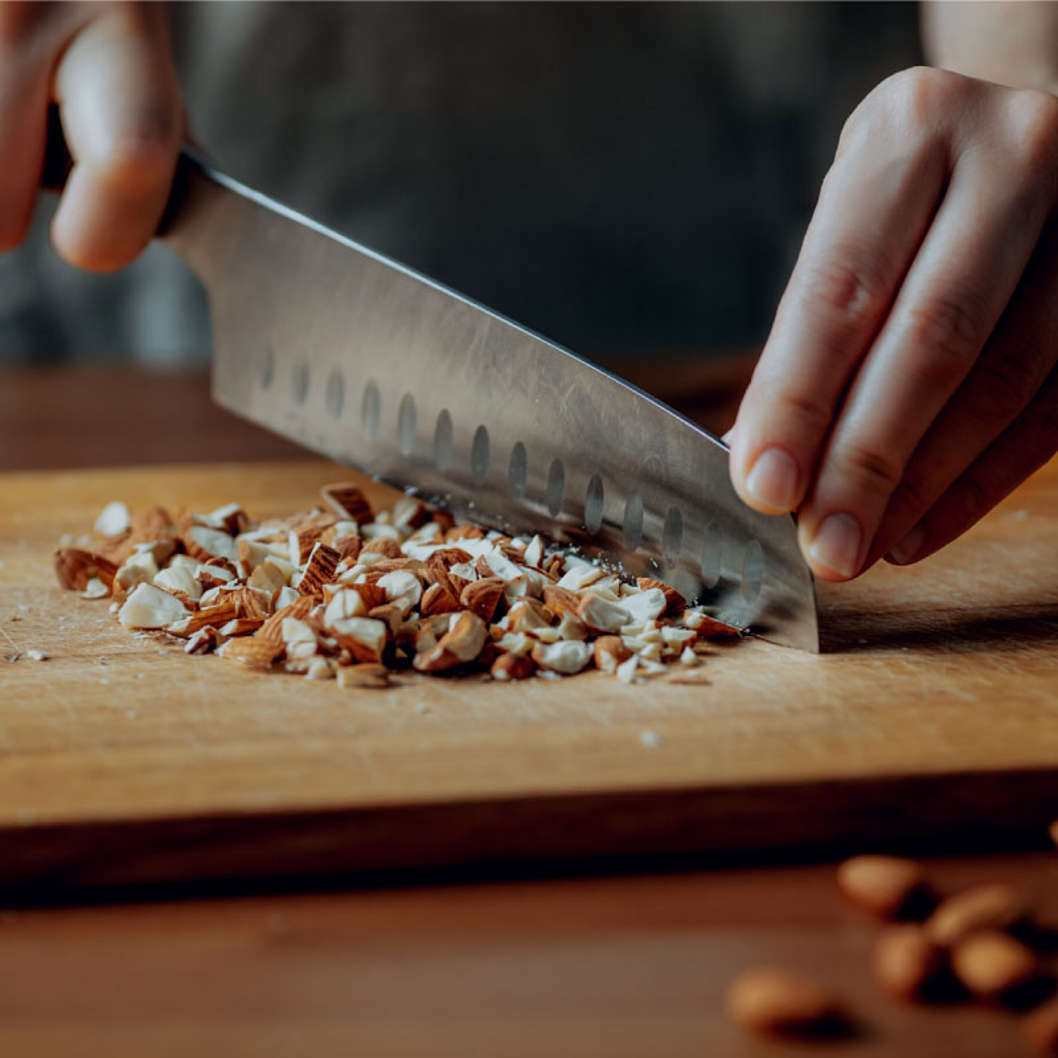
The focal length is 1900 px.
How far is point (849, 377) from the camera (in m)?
0.37
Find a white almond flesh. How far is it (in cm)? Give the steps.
Pixel: (151, 609)
Edge pixels: (118, 611), (184, 606)
Span in the image = sqrt((184 - 118)^2 + (611 - 606)^2) = 66 px
Real span: about 1.4 cm
Depth = focal length * real span / span in the image = 1900 * 1.4 / 66 = 40.3 cm
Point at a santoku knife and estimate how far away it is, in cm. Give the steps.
Pixel: (472, 407)
Edge pixels: (160, 233), (811, 598)
Span in the image = sqrt((811 - 160)^2 + (598 - 233)^2) = 746 px
Real span: about 17.2 cm
Depth = focal length * real span / span in the image = 1900 * 17.2 / 746 = 43.8 cm
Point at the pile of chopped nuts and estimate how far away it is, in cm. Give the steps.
Pixel: (378, 595)
Edge pixels: (56, 558), (738, 632)
Span in the image = sqrt((738 - 56)^2 + (632 - 558)^2) = 686 px
Real span: about 14.6 cm
Depth = focal length * real span / span in the image = 1900 * 14.6 / 686 = 40.4 cm
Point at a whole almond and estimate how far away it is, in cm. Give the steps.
Pixel: (783, 1004)
Edge pixels: (728, 993), (848, 1018)
Span in the image = sqrt((848 - 728)^2 + (1018 - 993)^2) = 123 px
Real span: about 1.9 cm
Depth = focal length * real span / span in the image = 1900 * 1.9 / 123 = 29.3 cm
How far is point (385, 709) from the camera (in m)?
0.36
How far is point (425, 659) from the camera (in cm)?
37.7
